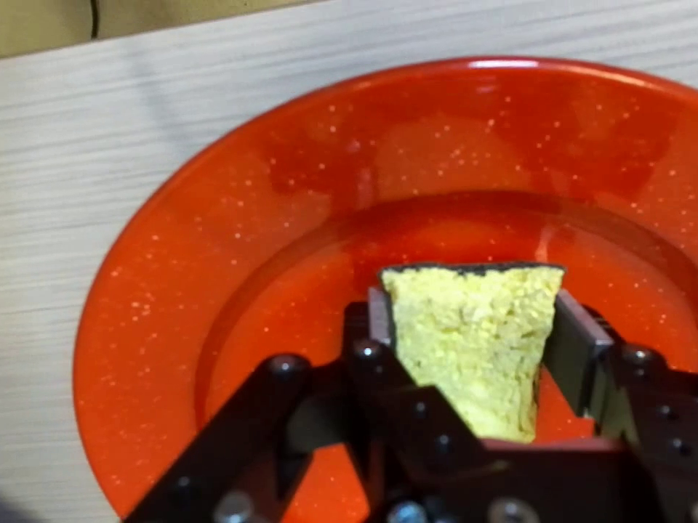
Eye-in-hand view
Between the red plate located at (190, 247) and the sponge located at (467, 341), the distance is 8.4 cm.
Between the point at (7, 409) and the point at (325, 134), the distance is 17.7 cm.
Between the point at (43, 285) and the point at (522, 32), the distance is 17.0 cm.
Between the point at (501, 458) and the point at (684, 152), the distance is 9.5 cm.
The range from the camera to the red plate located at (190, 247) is 15.7 cm.
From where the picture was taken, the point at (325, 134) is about 13.7 cm away.
